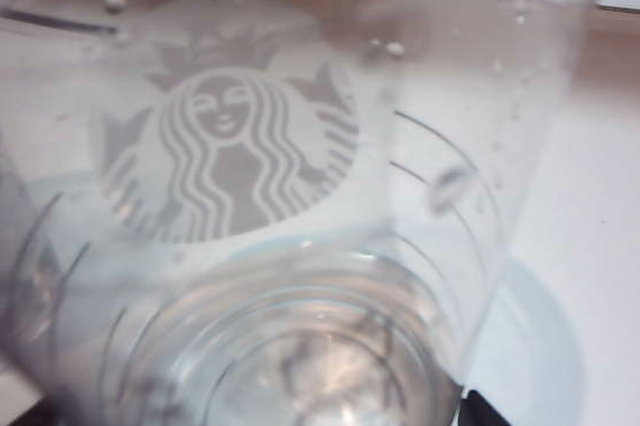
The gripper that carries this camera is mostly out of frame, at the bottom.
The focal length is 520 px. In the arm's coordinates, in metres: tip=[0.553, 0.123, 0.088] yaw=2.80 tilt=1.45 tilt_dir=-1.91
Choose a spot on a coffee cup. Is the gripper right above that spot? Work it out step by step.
Coffee cup: at (291, 219)
Spot straight below the gripper: below the picture
Gap right in the picture ≈ -0.008 m
Gap up in the picture ≈ 0.112 m
Picture right, in the arm's axes = (cos(yaw), sin(yaw)) = (cos(2.80), sin(2.80)) = (-0.942, 0.335)
Picture up, in the arm's axes = (-sin(yaw), cos(yaw)) = (-0.335, -0.942)
Move = gap right · picture right + gap up · picture up = -0.008 · (-0.942, 0.335) + 0.112 · (-0.335, -0.942) = (-0.030, -0.108) m
Target = tip + move = (0.553, 0.123) + (-0.030, -0.108) = (0.523, 0.015) m
Length of the move = √((-0.030)² + (-0.108)²) = 0.112 m
Lined up (within 0.02 m)? 0.112 ≥ 0.02, so no
